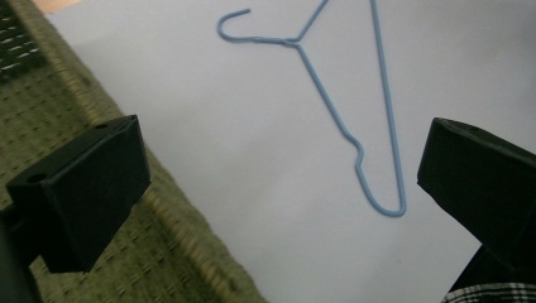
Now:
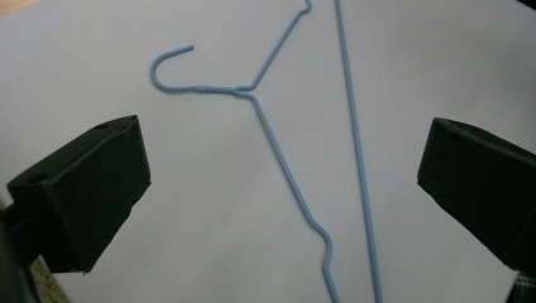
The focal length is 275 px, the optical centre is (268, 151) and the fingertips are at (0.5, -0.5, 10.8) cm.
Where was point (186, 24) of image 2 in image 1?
out of view
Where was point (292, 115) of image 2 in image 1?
[331, 60]
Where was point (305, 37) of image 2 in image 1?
[342, 2]
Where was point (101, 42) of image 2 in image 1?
[179, 5]
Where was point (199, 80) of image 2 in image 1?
[256, 32]
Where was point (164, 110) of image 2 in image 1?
[229, 54]
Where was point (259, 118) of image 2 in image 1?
[304, 62]
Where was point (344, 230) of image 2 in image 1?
[373, 142]
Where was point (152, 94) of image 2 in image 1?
[219, 42]
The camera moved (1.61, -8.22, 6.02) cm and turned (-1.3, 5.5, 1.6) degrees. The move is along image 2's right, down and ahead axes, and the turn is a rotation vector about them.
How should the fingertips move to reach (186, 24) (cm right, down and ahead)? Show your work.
Same point in image 1: out of view, so can't triangulate
Depth ≈ 30.0 cm
Right of the camera ≈ -9.0 cm
Down from the camera ≈ -14.0 cm
Offset = (right, down, depth) - fingertips = (-9.0, -14.0, 30.0) - (0.5, -0.5, 10.8) = (-9.5, -13.5, 19.2) cm
If I closed now, would that point be between the fingertips? no
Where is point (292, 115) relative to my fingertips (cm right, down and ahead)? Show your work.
Same point in image 1: (331, 60)
Lens distortion: small
Corrected for the turn = (331, 60) rotated by (1.3, -5.5, -1.6) degrees = (302, 53)
Shift in y = 53 - 115 = -62 px
Pixels from centre = 53 - 151 = -98 px
Depth = (focal length * move down - pixels from centre * move ahead) / shift = (275 * (-8.22) - (-98) * 6.02) / (-62) = (-2260.5 - (-589.96)) / (-62) = -1670.54 / (-62) = 26.9 cm
Right of the camera = (x - centre x) * depth / focal length = (292 - 268) * 26.9 / 275 = 2.3 cm
Down from the camera = (y - centre y) * depth / focal length = (115 - 151) * 26.9 / 275 = -3.5 cm
Offset = (right, down, depth) - fingertips = (2.3, -3.5, 26.9) - (0.5, -0.5, 10.8) = (1.8, -3.0, 16.1) cm
If I closed now, would that point be between the fingertips? no
